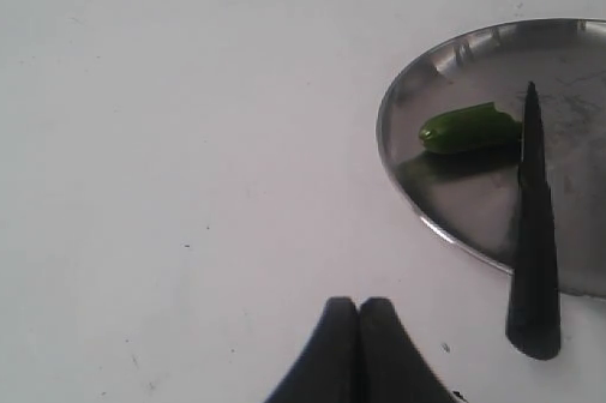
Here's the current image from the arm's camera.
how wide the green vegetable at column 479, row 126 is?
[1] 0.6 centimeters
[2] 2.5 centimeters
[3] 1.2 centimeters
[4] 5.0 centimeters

[2] 2.5 centimeters

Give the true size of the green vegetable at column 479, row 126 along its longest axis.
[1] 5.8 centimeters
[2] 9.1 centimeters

[1] 5.8 centimeters

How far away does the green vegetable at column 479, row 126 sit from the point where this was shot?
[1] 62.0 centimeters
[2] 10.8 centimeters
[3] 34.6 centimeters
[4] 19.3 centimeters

[3] 34.6 centimeters

